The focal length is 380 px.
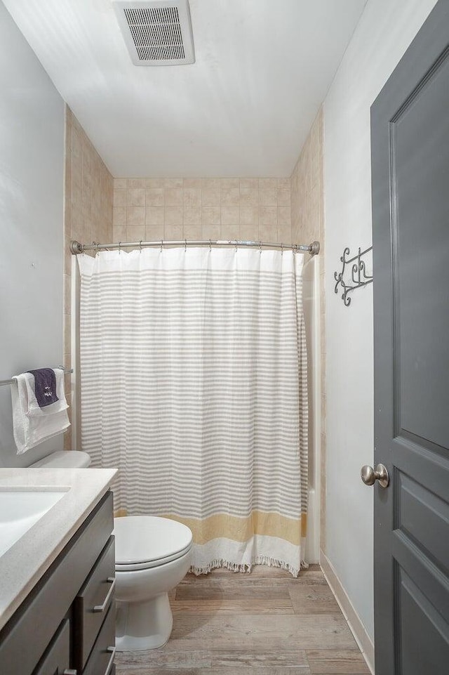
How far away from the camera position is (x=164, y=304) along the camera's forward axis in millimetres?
2100

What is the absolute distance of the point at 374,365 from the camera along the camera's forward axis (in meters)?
1.10

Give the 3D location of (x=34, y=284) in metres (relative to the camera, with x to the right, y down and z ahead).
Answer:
(-0.86, -0.24, 1.73)

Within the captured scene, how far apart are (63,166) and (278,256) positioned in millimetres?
1253

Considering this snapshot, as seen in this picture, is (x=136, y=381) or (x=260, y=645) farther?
(x=136, y=381)

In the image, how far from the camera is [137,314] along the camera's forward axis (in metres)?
2.11

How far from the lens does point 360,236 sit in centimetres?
155

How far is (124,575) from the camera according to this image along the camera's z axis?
4.67 feet

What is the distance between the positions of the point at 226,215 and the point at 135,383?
158 cm

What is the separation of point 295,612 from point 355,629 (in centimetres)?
27

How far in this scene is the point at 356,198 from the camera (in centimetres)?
160

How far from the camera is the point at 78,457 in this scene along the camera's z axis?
5.95 feet

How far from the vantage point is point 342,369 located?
1.77m

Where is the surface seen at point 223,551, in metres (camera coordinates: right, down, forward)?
(-0.01, 1.16, 2.06)

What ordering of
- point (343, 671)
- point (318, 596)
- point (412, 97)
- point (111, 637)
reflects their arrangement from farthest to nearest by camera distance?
point (318, 596)
point (343, 671)
point (111, 637)
point (412, 97)

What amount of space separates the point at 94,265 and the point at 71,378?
0.65 meters

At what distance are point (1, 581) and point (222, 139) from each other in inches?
97.5

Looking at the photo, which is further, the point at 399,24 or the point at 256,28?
the point at 256,28

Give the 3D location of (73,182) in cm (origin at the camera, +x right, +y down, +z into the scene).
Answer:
(-87, -89, 217)

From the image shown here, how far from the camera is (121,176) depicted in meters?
2.97

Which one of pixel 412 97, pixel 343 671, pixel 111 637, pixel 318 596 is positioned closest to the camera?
pixel 412 97

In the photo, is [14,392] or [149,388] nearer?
[14,392]

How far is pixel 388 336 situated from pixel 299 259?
4.03ft
